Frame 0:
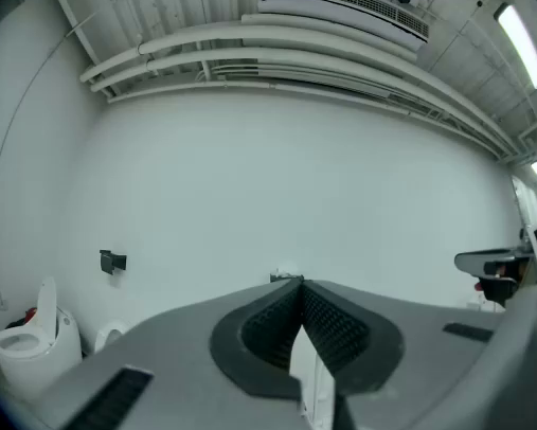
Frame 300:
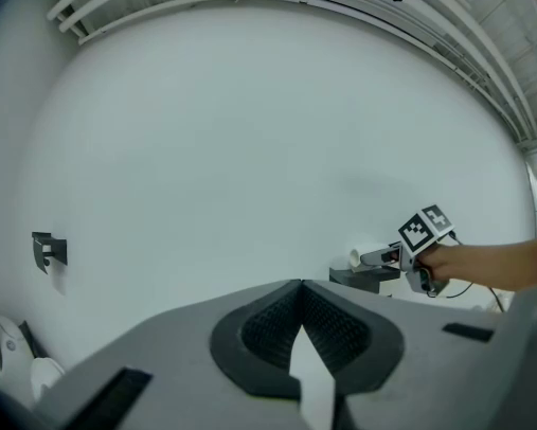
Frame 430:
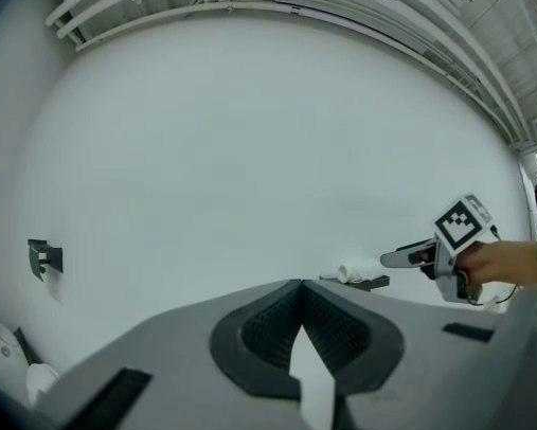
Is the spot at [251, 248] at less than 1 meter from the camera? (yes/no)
yes
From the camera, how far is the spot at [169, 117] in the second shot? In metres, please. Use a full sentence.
Along the camera's viewing axis, the spot at [169, 117] in the second shot is 0.432 meters out.
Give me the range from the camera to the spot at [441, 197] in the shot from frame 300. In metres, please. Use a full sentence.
In camera coordinates, the spot at [441, 197] in the shot from frame 300 has a depth of 0.413 meters.
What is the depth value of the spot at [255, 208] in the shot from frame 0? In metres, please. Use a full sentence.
The distance from the camera to the spot at [255, 208] in the shot from frame 0 is 0.914 meters.
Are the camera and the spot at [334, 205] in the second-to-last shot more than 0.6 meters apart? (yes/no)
no
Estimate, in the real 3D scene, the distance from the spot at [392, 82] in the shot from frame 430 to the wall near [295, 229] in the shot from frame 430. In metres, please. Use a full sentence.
Taking depth into account, the spot at [392, 82] in the shot from frame 430 and the wall near [295, 229] in the shot from frame 430 are 0.971 meters apart.
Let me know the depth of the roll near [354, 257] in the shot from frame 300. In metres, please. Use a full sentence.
The camera's distance to the roll near [354, 257] in the shot from frame 300 comes out to 0.366 meters.
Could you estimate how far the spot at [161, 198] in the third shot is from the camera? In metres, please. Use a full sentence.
Measured from the camera, the spot at [161, 198] in the third shot is 0.420 meters away.
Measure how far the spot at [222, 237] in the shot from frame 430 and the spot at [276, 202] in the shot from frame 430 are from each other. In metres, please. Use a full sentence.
Going straight from the spot at [222, 237] in the shot from frame 430 to the spot at [276, 202] in the shot from frame 430 covers 0.166 meters.
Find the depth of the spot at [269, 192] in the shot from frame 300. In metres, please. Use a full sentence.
Seen from the camera, the spot at [269, 192] in the shot from frame 300 lies at a depth of 0.410 meters.
